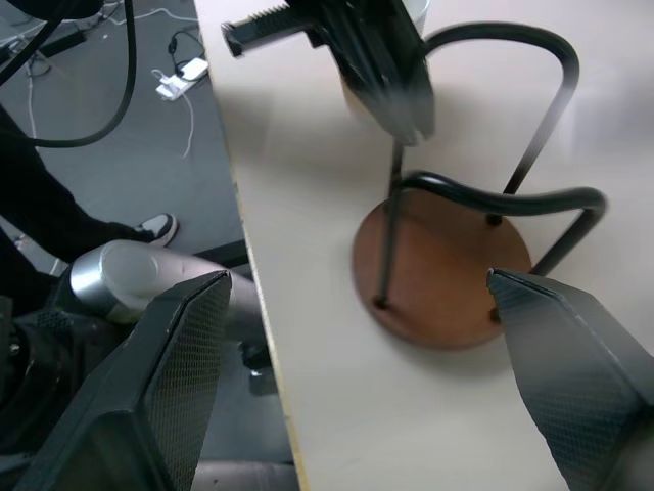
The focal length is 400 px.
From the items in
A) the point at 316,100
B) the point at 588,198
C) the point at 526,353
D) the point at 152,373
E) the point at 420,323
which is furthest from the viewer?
the point at 316,100

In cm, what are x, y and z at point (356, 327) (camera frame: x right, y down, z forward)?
(2.1, 5.0, 24.6)

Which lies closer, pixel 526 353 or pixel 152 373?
pixel 152 373

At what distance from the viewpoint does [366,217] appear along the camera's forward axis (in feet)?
0.890

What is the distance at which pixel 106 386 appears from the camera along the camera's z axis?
0.061 meters

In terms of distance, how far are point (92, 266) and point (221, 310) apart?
1.165ft

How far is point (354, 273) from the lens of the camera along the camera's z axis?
0.257 m

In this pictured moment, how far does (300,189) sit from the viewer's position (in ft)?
0.997

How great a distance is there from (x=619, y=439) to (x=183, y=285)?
3.26 inches

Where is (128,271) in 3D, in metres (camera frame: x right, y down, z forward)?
(-0.193, 0.026, 0.401)

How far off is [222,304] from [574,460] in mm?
77

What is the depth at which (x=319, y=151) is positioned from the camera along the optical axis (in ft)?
1.050

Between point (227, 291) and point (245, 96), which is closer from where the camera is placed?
point (227, 291)

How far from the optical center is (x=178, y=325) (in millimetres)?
72

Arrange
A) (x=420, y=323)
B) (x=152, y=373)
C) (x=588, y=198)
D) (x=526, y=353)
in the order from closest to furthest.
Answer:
(x=152, y=373) → (x=526, y=353) → (x=588, y=198) → (x=420, y=323)

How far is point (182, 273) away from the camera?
0.442 metres

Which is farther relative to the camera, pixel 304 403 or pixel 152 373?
pixel 304 403

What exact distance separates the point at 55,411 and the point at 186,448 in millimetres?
309

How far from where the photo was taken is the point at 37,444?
30.1cm

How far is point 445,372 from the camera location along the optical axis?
0.736 feet

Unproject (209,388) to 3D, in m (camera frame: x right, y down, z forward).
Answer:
(-0.023, 0.030, 0.084)

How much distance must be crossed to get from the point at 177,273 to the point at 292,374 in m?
0.245

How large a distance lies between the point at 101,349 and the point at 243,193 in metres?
0.201
